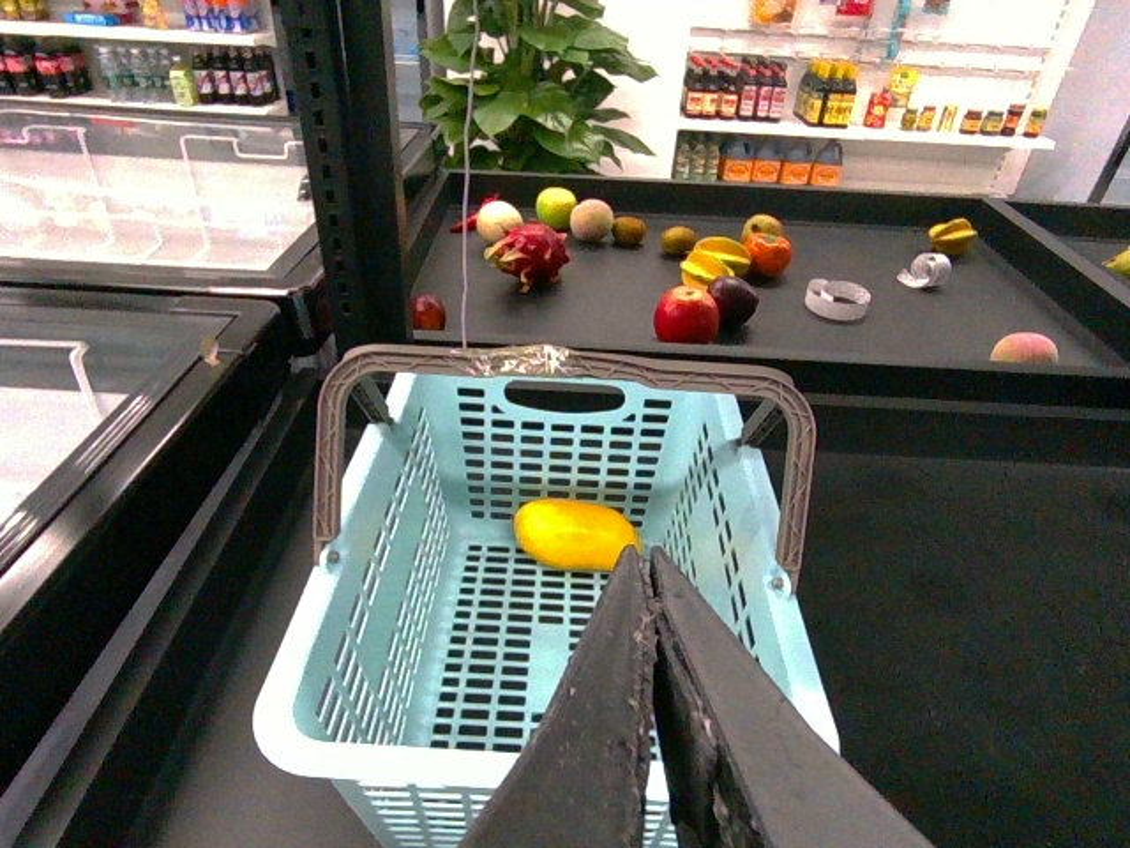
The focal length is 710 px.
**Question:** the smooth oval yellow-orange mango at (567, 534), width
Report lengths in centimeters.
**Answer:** 6.5 centimeters

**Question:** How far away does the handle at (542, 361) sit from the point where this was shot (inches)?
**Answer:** 15.8 inches

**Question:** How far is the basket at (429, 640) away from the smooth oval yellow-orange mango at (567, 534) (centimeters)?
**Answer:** 15.5 centimeters

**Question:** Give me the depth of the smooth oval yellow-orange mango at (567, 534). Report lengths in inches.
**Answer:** 26.0 inches

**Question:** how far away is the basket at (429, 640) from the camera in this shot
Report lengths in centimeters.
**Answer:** 60.5 centimeters

